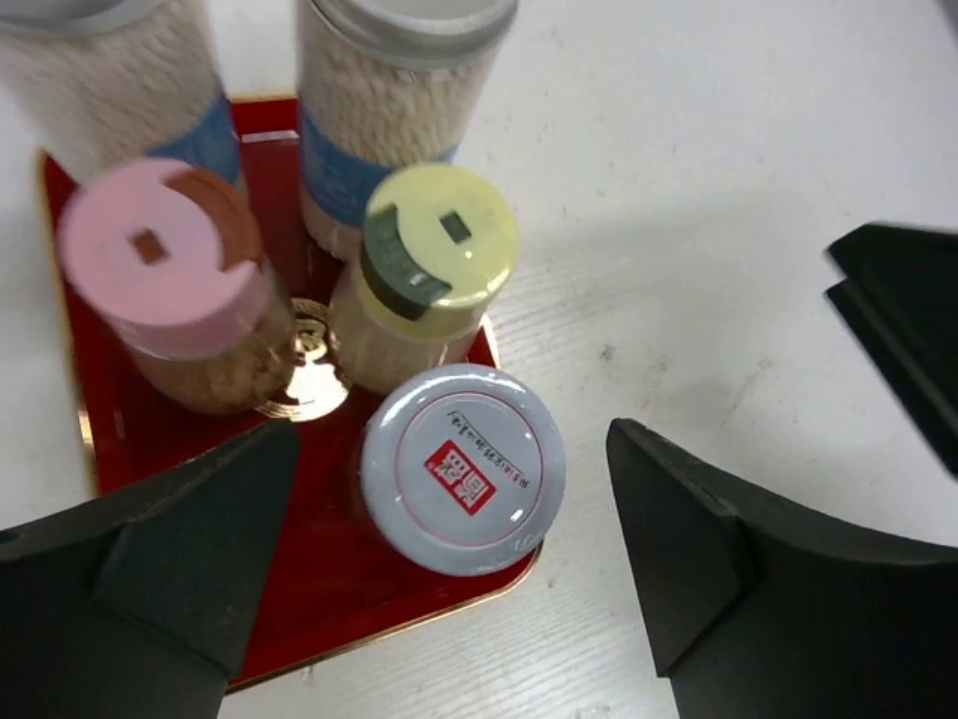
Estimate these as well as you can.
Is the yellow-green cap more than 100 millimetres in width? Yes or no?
no
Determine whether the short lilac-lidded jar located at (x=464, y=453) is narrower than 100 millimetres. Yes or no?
yes
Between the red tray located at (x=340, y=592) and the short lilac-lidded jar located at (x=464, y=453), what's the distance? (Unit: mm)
The red tray located at (x=340, y=592) and the short lilac-lidded jar located at (x=464, y=453) sit about 113 millimetres from each other.
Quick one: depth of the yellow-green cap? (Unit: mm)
In camera coordinates, the yellow-green cap has a depth of 171 millimetres.
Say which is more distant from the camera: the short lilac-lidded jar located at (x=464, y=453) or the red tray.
Checking the short lilac-lidded jar located at (x=464, y=453) against the red tray, the farther from the camera turns out to be the red tray.
